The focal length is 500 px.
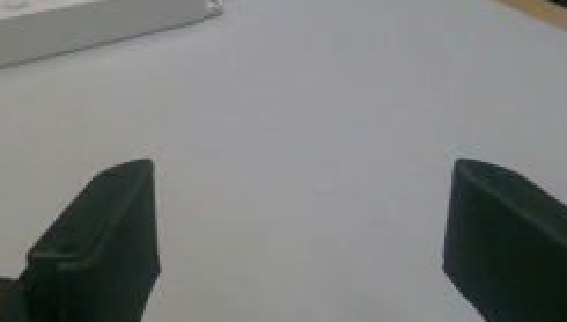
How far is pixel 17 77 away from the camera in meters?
0.292

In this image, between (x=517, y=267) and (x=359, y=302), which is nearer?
(x=517, y=267)

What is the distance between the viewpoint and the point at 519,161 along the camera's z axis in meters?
0.282

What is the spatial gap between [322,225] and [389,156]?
6.5 cm

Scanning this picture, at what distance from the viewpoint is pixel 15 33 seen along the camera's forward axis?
0.293 meters

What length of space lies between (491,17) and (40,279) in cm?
42.7

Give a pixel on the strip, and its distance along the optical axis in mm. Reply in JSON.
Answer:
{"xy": [38, 8], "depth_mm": 298}

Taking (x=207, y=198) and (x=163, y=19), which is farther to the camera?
(x=163, y=19)

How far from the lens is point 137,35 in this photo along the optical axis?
0.342 metres

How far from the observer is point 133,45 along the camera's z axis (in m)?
0.334

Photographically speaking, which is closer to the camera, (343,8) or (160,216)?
(160,216)

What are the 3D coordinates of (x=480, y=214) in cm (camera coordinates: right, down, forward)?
(3.6, 1.0, 9.6)

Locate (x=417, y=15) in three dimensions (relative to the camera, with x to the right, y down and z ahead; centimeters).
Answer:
(10.6, -11.7, 41.0)

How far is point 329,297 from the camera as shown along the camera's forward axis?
202 millimetres

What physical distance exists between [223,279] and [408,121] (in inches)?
6.02

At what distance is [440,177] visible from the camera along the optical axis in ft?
0.869

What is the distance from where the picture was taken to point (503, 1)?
1.483ft
